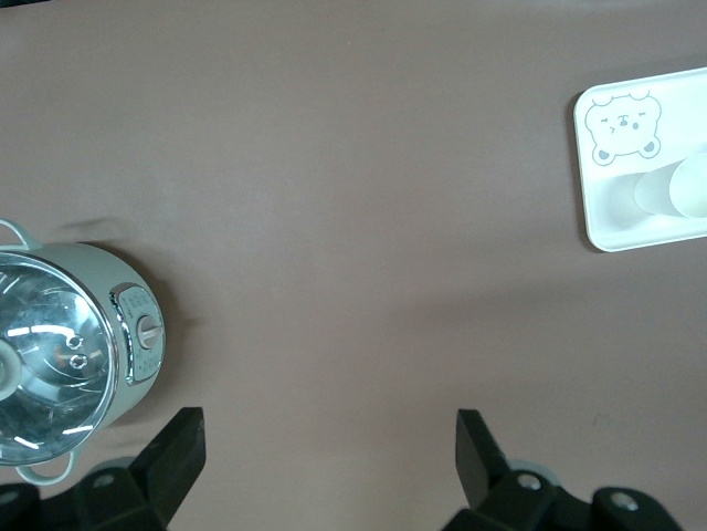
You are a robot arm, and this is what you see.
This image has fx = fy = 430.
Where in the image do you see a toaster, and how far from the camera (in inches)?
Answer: No toaster visible.
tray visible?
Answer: Yes.
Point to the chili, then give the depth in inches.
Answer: Not in the image.
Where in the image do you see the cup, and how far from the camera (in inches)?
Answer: (676, 190), 19 inches
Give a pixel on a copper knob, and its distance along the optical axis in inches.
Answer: Not found.
